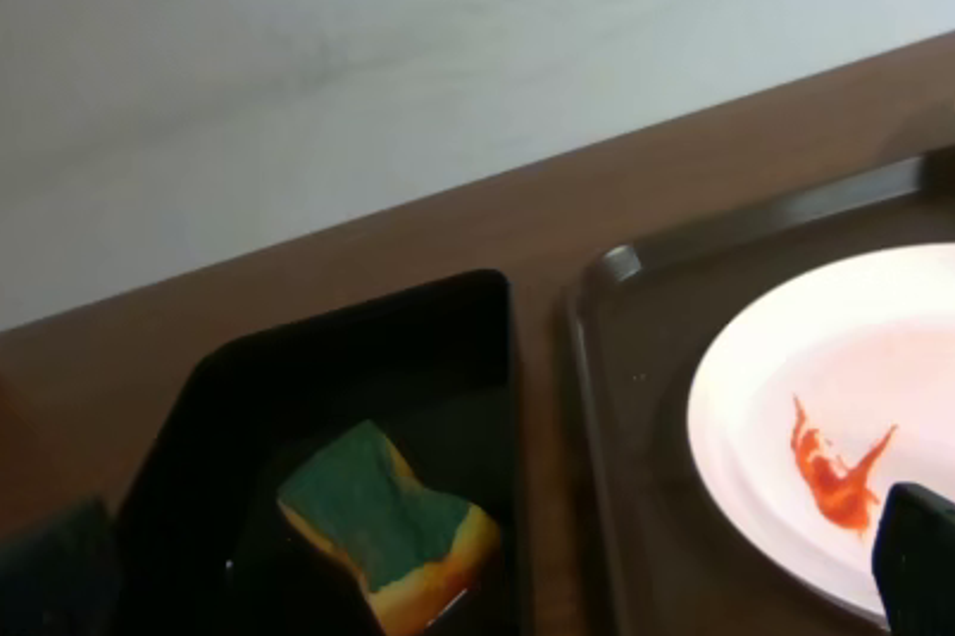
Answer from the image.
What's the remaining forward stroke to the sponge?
Roughly 6.1 inches
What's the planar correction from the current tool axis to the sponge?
Left 1.6 inches and down 6.3 inches
